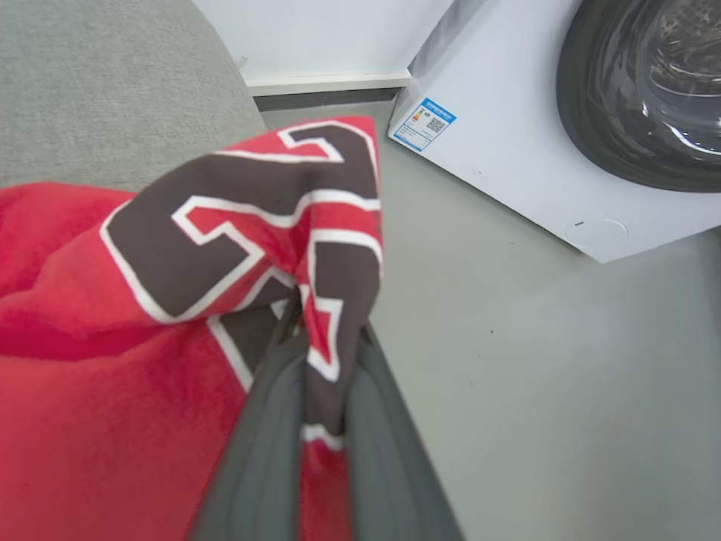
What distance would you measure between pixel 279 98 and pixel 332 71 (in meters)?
0.110

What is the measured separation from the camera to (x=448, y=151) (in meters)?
0.742

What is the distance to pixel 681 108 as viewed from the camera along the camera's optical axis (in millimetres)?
546

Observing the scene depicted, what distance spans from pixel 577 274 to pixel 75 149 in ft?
3.220

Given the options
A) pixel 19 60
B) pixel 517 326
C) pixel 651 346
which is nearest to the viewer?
pixel 19 60

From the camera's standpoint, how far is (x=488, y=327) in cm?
73.3

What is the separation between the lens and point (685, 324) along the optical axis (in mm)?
1020

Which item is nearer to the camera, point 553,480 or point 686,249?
point 553,480

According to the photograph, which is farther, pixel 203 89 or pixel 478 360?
pixel 478 360

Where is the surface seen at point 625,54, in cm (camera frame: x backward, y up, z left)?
(-49.9, 28.2, -34.7)

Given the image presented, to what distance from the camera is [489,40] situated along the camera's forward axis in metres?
0.548

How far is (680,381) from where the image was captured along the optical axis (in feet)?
3.040

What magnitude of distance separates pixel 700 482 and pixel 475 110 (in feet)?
2.926

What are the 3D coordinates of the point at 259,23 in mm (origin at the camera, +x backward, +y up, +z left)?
(-500, 351, 142)

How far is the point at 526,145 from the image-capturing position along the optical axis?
692 mm

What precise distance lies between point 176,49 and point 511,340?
721 mm

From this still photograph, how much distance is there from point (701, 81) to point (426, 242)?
44.0cm

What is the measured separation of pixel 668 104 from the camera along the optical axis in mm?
544

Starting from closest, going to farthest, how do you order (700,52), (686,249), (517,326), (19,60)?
(19,60) → (700,52) → (517,326) → (686,249)

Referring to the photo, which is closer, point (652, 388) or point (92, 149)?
point (92, 149)

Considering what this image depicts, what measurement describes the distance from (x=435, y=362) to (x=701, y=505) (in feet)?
2.118

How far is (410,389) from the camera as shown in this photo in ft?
2.025

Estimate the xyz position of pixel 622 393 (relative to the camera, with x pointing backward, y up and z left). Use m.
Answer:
(-0.827, -0.260, -0.553)
